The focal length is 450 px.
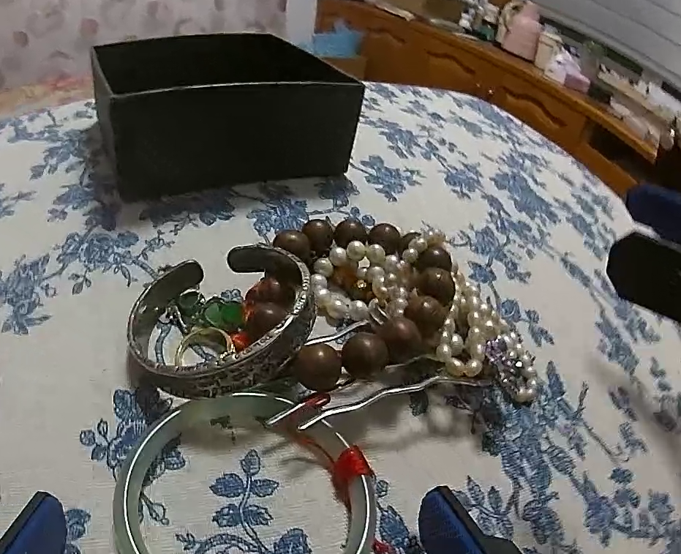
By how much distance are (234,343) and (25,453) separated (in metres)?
0.077

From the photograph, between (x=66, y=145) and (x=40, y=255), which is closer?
(x=40, y=255)

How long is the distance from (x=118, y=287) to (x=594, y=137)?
144.3cm

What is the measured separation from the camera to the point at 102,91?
0.198m

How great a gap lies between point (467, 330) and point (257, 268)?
7.7cm

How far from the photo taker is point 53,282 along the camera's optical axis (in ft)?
0.507

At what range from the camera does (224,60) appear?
0.962 feet

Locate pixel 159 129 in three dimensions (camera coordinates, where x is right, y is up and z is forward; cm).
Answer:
(-7.7, 6.9, 18.4)

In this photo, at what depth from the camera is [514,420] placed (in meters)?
0.156

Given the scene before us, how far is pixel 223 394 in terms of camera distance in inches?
5.02

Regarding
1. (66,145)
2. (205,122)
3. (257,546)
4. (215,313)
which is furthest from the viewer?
(66,145)

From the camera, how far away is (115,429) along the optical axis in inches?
4.58

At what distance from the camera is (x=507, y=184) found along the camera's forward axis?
31.8cm

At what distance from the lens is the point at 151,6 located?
1.670m

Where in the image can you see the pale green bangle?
(244, 515)

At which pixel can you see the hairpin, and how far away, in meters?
(390, 387), 0.144 meters

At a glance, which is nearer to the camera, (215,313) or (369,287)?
(215,313)

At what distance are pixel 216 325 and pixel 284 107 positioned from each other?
11.9 centimetres

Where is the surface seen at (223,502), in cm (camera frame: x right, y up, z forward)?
(-3.1, -6.1, 10.9)
